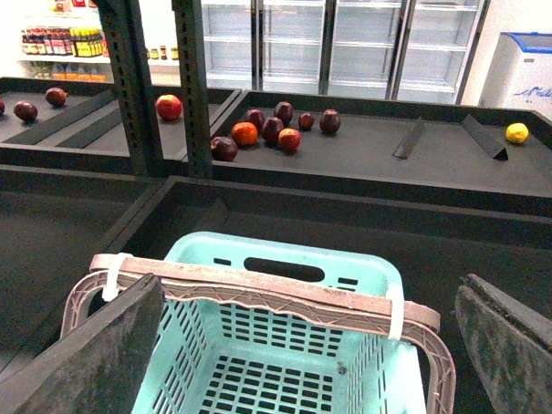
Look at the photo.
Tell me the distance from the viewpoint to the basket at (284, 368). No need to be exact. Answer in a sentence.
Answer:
Looking through the camera, the basket at (284, 368) is about 52 centimetres away.
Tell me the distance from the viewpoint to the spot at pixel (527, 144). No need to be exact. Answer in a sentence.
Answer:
Looking through the camera, the spot at pixel (527, 144) is about 130 centimetres away.
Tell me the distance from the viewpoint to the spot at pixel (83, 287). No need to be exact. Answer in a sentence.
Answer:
Looking through the camera, the spot at pixel (83, 287) is about 28 centimetres away.
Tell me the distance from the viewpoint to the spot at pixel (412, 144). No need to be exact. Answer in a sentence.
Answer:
Looking through the camera, the spot at pixel (412, 144) is about 126 centimetres away.
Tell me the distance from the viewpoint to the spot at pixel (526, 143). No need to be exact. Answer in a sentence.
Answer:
Looking through the camera, the spot at pixel (526, 143) is about 130 centimetres away.
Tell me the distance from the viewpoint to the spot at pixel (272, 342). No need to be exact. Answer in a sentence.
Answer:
Looking through the camera, the spot at pixel (272, 342) is about 54 centimetres away.
